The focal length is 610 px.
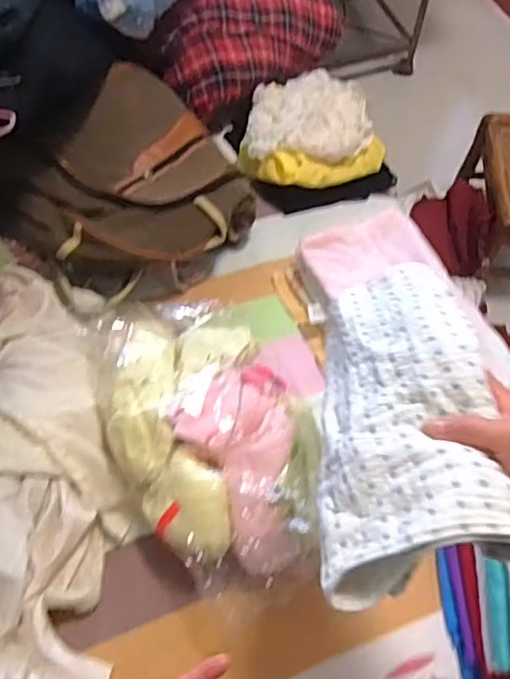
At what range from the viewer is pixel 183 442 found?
73.1 centimetres

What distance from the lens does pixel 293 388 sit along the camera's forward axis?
2.763 feet

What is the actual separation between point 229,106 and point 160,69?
16.1 cm

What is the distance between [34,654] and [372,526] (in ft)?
1.551

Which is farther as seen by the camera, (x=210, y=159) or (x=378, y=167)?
(x=378, y=167)

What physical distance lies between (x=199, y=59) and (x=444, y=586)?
107.6cm

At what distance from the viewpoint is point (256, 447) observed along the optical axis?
2.346ft

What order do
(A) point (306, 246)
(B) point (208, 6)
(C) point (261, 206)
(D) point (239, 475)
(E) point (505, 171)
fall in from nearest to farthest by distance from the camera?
(D) point (239, 475)
(A) point (306, 246)
(C) point (261, 206)
(B) point (208, 6)
(E) point (505, 171)

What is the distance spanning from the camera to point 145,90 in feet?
3.975

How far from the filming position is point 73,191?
3.268ft

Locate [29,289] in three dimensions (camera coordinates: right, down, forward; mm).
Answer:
(-348, -78, 961)

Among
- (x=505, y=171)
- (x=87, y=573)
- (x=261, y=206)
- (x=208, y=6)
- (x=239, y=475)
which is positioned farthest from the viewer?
(x=505, y=171)

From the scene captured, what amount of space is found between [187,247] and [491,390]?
0.670 meters

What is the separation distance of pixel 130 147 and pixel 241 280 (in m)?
0.347

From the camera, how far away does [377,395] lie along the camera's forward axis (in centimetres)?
48.4

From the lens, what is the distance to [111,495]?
812mm

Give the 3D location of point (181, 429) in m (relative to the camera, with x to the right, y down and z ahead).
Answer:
(-0.084, 0.103, 0.707)

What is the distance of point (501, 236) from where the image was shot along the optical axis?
5.395 feet

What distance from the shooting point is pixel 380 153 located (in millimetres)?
1212

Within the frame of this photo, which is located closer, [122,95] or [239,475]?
[239,475]

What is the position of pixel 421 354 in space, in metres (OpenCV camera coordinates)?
(0.129, 0.011, 0.473)

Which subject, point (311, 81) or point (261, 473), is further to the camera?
point (311, 81)

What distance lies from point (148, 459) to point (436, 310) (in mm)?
398
